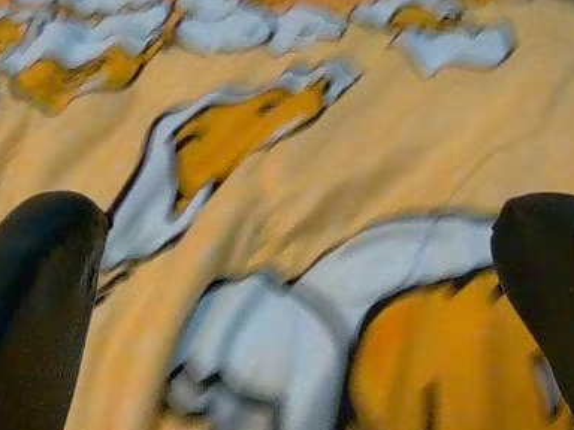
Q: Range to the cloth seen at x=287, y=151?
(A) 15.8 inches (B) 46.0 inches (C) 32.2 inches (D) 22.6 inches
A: A
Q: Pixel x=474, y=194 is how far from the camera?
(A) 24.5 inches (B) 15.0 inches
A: B
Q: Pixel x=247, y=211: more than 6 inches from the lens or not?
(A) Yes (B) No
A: A
